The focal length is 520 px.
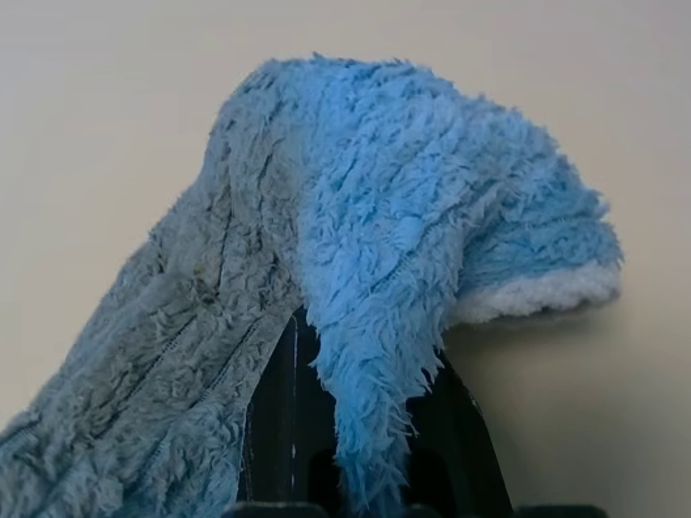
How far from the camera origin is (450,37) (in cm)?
17.9

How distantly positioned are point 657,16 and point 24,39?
0.226 m

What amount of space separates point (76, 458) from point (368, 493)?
0.068 metres

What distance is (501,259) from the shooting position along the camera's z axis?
0.110 metres

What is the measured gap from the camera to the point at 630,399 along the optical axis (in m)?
0.118

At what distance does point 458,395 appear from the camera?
8.7 cm

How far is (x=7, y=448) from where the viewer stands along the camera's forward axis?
10.2cm

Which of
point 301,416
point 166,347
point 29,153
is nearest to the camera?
point 301,416

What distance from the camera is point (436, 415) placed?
84mm

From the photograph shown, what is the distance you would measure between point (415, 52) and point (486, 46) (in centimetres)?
2.3

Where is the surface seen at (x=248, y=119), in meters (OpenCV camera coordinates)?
(-0.023, -0.033, 0.121)

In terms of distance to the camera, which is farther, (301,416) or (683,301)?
(683,301)

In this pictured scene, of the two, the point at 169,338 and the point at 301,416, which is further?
the point at 169,338

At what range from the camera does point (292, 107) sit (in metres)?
0.114

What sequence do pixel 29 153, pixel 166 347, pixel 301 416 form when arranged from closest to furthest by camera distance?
pixel 301 416 < pixel 166 347 < pixel 29 153

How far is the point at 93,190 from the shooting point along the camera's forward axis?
6.10 inches

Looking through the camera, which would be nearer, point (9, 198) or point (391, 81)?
point (391, 81)

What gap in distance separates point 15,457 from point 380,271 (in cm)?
8.6

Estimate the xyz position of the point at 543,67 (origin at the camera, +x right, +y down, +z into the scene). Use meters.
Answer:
(0.063, -0.061, 0.170)

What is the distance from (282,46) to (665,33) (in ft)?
0.409

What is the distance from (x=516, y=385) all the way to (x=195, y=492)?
77mm

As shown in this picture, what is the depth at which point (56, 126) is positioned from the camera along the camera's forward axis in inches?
6.67

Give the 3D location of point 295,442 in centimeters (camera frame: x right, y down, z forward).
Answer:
(-0.8, 2.8, 7.7)
